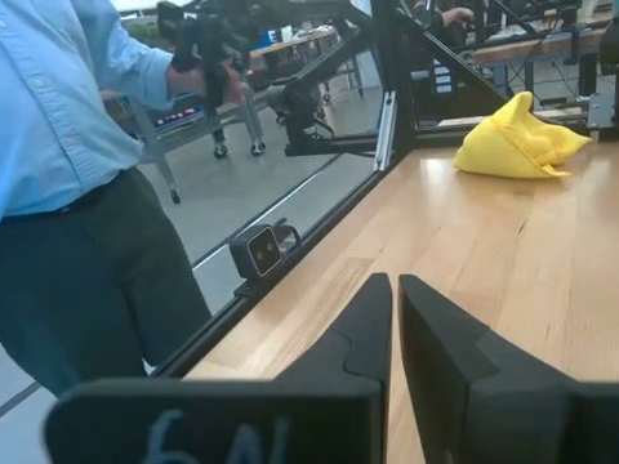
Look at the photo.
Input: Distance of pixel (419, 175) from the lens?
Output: 65.0 centimeters
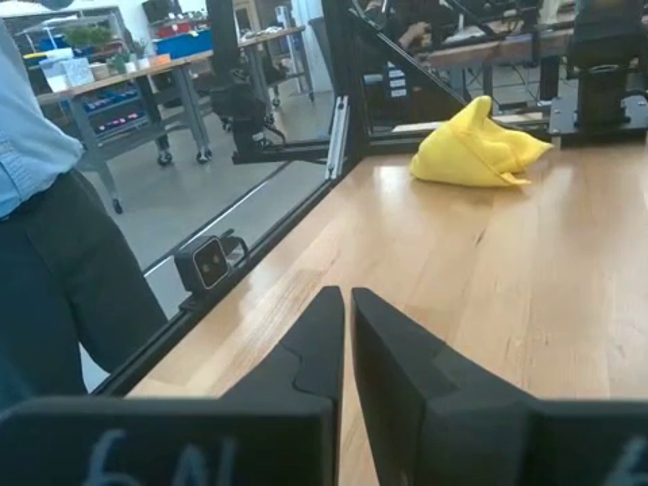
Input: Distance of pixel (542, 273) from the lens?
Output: 39.5 centimeters
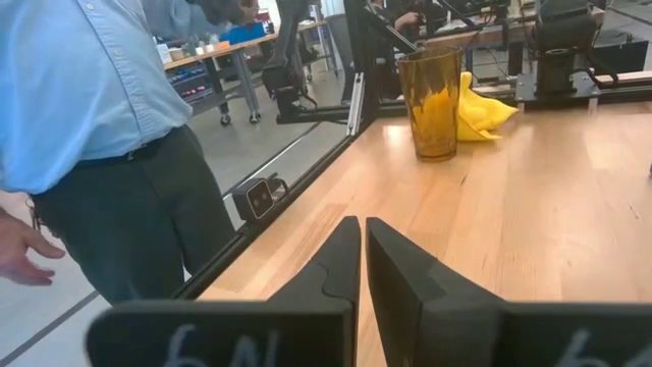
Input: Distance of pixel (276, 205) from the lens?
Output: 48.7 centimeters
